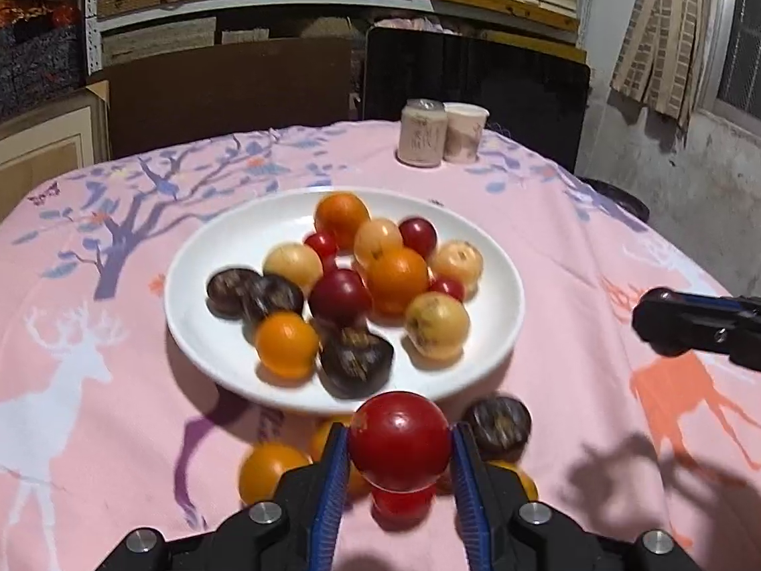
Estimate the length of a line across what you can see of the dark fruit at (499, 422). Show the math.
Real span ≈ 3.9 cm
Endpoints: (485, 397), (519, 458)
Span in the image = sqrt((519 - 485)^2 + (458 - 397)^2) = 70 px
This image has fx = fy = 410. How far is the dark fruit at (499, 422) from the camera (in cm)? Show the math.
Depth = focal length * real span / span in the image = 410 * 3.9 / 70 = 22.8 cm
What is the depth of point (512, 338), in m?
0.25
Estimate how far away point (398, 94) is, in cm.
122.1
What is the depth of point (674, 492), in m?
0.20
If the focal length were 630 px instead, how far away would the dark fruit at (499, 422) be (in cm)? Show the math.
Depth = focal length * real span / span in the image = 630 * 3.9 / 70 = 35.1 cm
